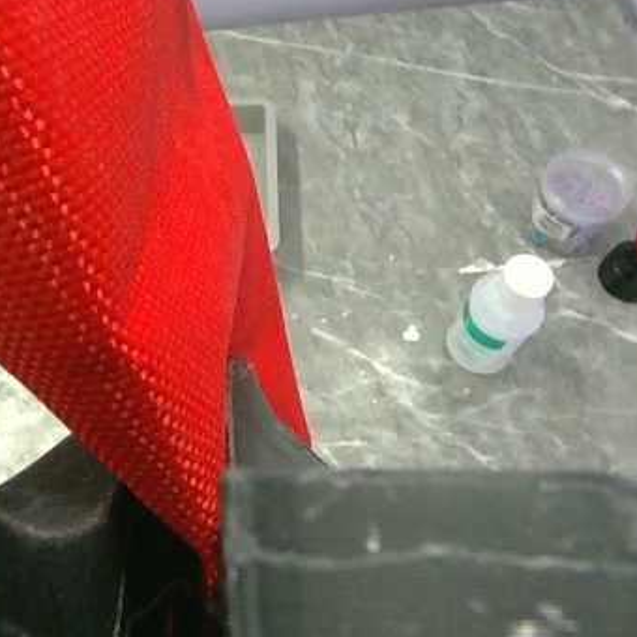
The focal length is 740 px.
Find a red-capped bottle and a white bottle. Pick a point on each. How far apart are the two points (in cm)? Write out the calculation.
Red-capped bottle: pixel (632, 272), depth: about 51.2 cm
White bottle: pixel (503, 315), depth: about 44.4 cm
Difference in the image plane: about 12.0 cm
Depth difference = 51.2 - 44.4 = 6.8 cm
Distance = sqrt(difference in the image plane^2 + depth difference^2) = sqrt(12.0^2 + 6.8^2) = 13.8 cm
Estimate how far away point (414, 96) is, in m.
0.629
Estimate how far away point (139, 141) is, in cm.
7.9
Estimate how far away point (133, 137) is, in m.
0.078
